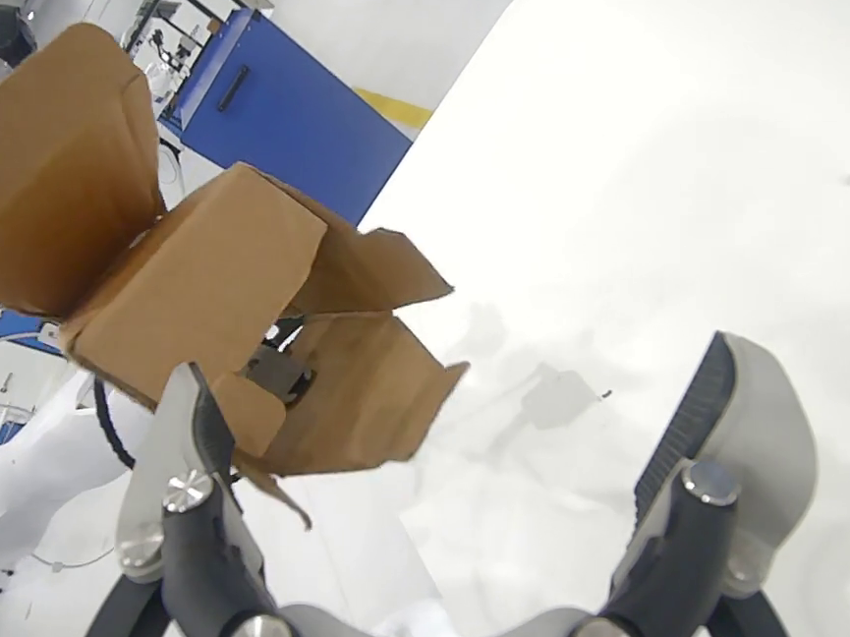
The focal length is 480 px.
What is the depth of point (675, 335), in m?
0.337
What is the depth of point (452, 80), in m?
2.099
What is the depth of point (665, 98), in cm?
41.7
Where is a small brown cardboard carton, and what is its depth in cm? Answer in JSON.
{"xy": [34, 196], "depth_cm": 13.0}
